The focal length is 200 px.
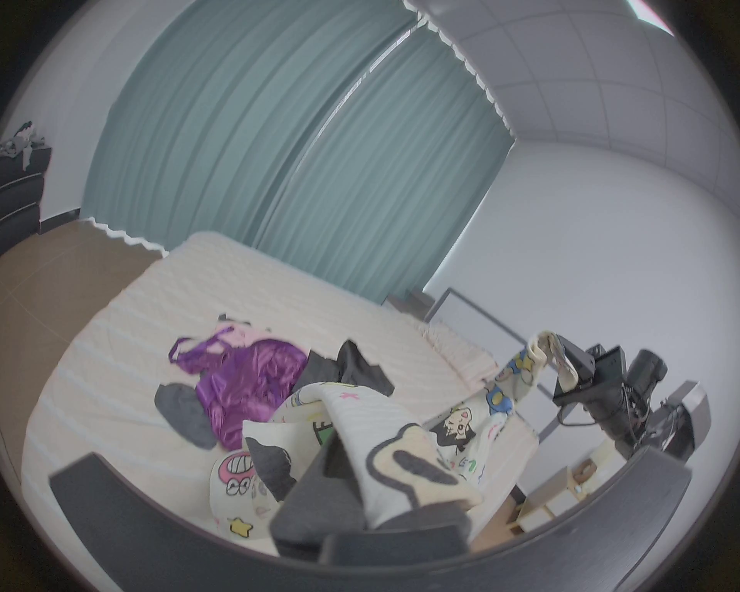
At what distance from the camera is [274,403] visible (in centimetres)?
31.3

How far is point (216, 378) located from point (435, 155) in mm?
2031

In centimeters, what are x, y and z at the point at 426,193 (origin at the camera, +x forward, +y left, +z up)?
(164.5, -52.5, 93.1)

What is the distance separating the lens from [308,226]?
1.415 m

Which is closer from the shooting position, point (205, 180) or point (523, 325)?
point (205, 180)

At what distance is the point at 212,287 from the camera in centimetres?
56.9

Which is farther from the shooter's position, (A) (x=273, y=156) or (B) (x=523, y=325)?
(B) (x=523, y=325)

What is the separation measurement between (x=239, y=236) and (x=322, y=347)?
112.8cm

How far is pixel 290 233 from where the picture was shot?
1.382m

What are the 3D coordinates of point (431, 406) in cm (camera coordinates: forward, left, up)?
(70.1, -24.7, -43.2)

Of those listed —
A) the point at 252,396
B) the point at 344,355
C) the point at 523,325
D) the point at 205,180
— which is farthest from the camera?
the point at 523,325

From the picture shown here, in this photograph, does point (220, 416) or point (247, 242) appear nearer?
point (220, 416)

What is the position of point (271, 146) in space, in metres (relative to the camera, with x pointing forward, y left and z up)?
(1.048, 0.642, 0.992)

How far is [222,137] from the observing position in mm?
889

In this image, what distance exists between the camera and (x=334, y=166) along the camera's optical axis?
49.97 inches

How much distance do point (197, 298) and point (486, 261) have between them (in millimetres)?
2041

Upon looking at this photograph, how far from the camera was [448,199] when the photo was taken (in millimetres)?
1763

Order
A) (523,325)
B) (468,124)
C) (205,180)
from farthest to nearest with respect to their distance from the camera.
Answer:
1. (468,124)
2. (523,325)
3. (205,180)

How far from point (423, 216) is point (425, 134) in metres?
0.733

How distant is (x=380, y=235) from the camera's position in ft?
5.513

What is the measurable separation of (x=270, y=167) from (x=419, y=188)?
47.65 inches

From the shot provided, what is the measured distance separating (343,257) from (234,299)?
3.718ft

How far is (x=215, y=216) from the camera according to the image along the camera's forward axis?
111.9 cm
